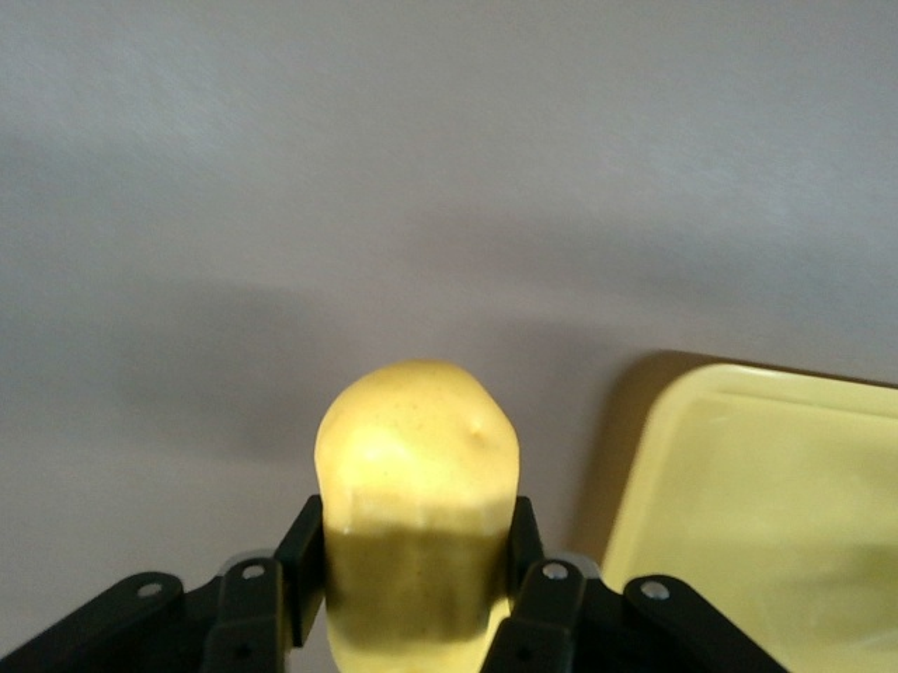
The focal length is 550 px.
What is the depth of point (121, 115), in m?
0.24
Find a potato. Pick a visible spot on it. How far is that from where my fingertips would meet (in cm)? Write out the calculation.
Where the fingertips would meet: at (419, 547), depth ≈ 16.4 cm
Potato: at (414, 485), depth ≈ 12.9 cm
Ahead = object depth - fingertip depth = 12.9 - 16.4 = -3.5 cm
Right of the fingertips ≈ 0.1 cm
Down from the fingertips ≈ -2.8 cm
Distance = √(ahead² + right² + down²) = √((-3.5)² + 0.1² + (-2.8)²) = 4.5 cm
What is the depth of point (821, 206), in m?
0.27
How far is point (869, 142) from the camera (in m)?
0.27
